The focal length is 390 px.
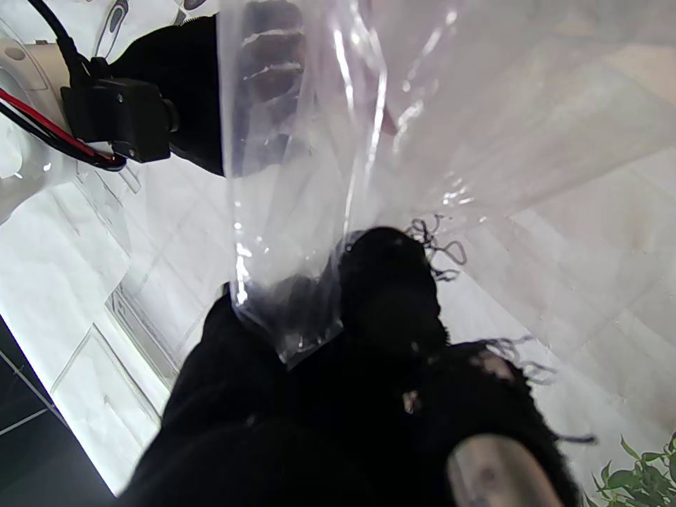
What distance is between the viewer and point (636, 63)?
418 mm

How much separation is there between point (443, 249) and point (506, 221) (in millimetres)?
73

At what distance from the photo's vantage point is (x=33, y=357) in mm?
707

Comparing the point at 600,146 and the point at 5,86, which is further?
the point at 600,146

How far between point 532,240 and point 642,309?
0.399ft

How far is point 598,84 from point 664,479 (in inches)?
16.34

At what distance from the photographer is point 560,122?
0.433m

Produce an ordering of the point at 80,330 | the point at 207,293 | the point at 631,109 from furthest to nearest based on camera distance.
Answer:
the point at 80,330 → the point at 207,293 → the point at 631,109

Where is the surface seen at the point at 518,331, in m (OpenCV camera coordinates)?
(0.197, 0.085, 0.416)

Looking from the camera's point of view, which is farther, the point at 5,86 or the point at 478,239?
the point at 478,239

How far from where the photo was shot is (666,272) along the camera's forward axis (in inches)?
14.46

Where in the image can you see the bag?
[315,175]

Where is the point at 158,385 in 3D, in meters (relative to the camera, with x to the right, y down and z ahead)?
(-0.284, 0.208, 0.601)

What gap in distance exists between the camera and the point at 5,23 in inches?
27.42

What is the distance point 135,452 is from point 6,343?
183.3 centimetres

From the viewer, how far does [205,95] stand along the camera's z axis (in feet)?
0.808

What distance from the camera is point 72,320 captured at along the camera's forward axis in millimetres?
668

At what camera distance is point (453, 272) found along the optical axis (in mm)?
442
